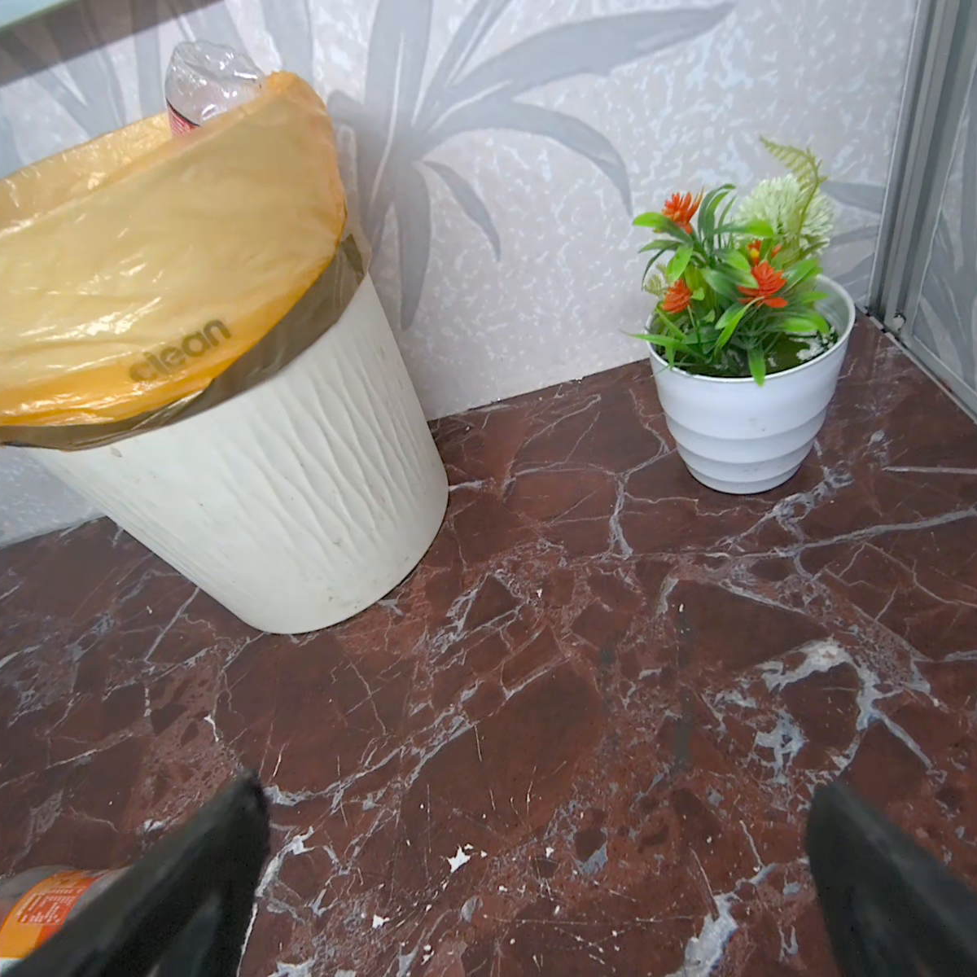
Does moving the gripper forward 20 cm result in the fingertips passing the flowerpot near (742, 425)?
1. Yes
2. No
2
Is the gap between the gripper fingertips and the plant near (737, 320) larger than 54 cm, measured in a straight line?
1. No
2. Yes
1
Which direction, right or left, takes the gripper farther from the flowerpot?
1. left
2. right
1
